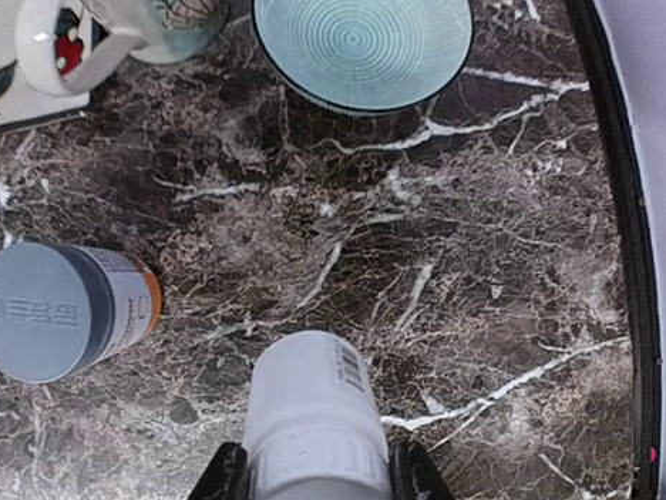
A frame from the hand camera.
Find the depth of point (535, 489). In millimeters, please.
278 mm
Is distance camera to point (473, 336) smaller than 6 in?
No
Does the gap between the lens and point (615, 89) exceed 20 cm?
Yes
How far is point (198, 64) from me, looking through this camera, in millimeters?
265 mm
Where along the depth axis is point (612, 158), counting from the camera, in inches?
12.1 in
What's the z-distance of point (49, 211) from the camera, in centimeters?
25.1 cm
